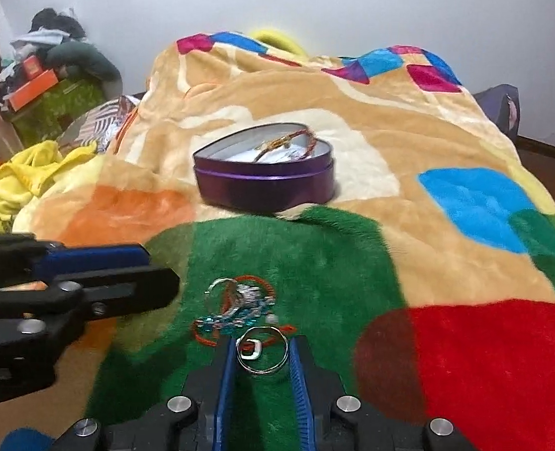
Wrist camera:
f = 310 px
Find which of the spot at pixel (240, 29) and the spot at pixel (243, 88) lies farther from the camera.
The spot at pixel (240, 29).
Find which of the spot at pixel (178, 431) and the spot at pixel (493, 240) lies farther from the camera.
The spot at pixel (493, 240).
Find which of the spot at pixel (177, 157) and the spot at pixel (7, 305) lies farther from the camera.
The spot at pixel (177, 157).
Estimate the distance that separates the spot at pixel (243, 88) and the spot at pixel (493, 240). Measure in m.
0.323 meters.
What's the distance to the spot at pixel (275, 22) from the camera position? Measure in m.
1.233 meters.
